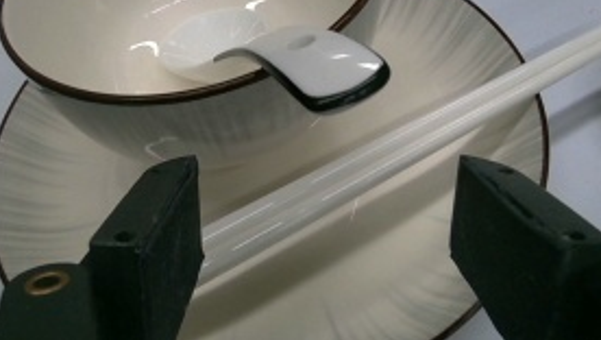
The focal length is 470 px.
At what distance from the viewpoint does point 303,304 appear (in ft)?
0.475

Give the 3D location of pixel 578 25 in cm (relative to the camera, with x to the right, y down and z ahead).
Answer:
(12.0, -6.3, 20.8)

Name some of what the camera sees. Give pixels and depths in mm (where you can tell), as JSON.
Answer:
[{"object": "bowl", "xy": [177, 1], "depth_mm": 181}, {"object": "white chopsticks", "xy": [427, 136]}, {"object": "spoon", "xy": [297, 59], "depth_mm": 92}, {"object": "plate", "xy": [66, 229], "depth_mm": 159}]

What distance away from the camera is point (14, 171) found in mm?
160

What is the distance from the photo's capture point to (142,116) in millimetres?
112

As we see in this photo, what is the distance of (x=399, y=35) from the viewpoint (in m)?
0.195

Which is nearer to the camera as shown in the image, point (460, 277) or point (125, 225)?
point (125, 225)

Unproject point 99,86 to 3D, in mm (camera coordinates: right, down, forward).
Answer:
(-69, -29, 158)

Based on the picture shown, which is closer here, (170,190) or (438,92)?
(170,190)

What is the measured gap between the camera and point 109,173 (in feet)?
0.584

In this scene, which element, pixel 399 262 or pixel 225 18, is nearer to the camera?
pixel 399 262

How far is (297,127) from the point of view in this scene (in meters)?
0.133

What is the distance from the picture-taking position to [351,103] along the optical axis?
0.271ft

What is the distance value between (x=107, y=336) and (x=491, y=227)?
6.5 centimetres

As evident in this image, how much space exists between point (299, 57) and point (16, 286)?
2.42 inches

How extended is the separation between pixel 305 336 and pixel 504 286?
6.9 centimetres

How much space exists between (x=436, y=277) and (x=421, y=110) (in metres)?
0.068

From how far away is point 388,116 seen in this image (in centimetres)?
18.2
